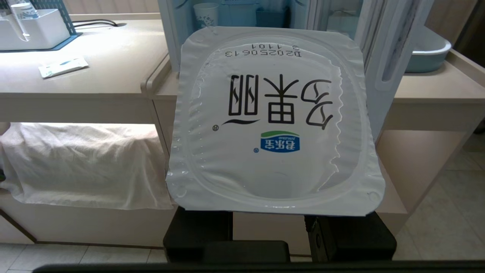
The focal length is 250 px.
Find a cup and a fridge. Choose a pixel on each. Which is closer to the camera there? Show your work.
Cup: at (204, 16), depth ≈ 70.1 cm
Fridge: at (381, 23), depth ≈ 23.0 cm
Compare the depths: 23.0 < 70.1
Closer to the camera: fridge
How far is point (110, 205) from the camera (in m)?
0.97
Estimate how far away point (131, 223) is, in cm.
106.2
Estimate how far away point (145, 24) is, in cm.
109.1
